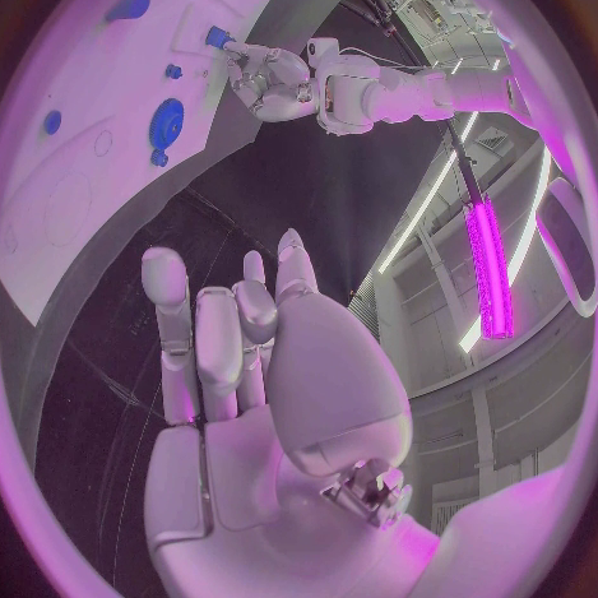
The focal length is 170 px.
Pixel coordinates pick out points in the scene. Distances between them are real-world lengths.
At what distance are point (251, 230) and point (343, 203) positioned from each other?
63.3cm

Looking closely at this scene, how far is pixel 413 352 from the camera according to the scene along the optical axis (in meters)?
2.422

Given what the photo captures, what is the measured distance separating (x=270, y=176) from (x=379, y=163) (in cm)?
72.9

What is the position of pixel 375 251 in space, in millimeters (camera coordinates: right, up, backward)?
(626, 308, -1314)

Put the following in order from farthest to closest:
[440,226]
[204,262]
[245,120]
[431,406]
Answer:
[440,226] > [431,406] > [204,262] > [245,120]

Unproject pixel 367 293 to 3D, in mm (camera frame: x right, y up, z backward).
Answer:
(779, 47, -1866)

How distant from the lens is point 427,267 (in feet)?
8.272

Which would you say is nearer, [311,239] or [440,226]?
[311,239]

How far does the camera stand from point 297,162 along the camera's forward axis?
2.990 feet

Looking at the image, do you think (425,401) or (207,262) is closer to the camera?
(207,262)

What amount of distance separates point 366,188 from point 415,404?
185.2 centimetres

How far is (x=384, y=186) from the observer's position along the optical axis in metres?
1.050

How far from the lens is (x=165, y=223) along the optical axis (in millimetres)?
723

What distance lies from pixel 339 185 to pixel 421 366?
8.129 feet

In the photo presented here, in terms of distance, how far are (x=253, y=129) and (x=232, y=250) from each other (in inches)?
22.99

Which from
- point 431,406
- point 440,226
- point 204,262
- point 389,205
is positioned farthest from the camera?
point 440,226

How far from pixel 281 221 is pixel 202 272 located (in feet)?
1.835

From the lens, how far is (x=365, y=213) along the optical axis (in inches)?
44.90

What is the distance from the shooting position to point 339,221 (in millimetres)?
1147

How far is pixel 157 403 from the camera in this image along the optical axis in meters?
0.484

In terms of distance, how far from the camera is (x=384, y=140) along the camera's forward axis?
884mm

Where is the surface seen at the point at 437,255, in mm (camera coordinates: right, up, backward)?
(2036, 506, -2024)

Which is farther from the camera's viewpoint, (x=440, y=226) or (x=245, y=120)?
(x=440, y=226)
